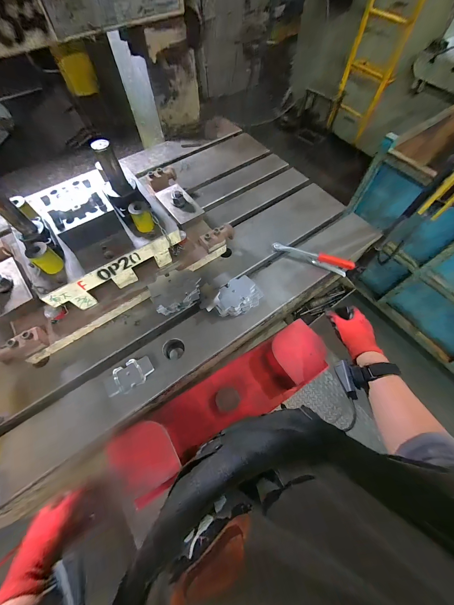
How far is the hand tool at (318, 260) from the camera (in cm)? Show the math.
Opposite edges: (272, 246), (353, 269)
Actual size across the view ≈ 23.0 cm
Size in pixels = √((353 − 272)² + (269 − 246)²) = 84 px
Focal length ≈ 230 px
Distance = focal length × actual size ÷ size in pixels = 230 × 23.0 ÷ 84 = 63.0 cm
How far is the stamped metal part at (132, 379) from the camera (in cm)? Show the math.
Opposite edges: (106, 388), (151, 363)
Actual size across the view ≈ 11.5 cm
Size in pixels = √((151 − 106)² + (388 − 363)²) = 51 px
Distance = focal length × actual size ÷ size in pixels = 230 × 11.5 ÷ 51 = 51.9 cm
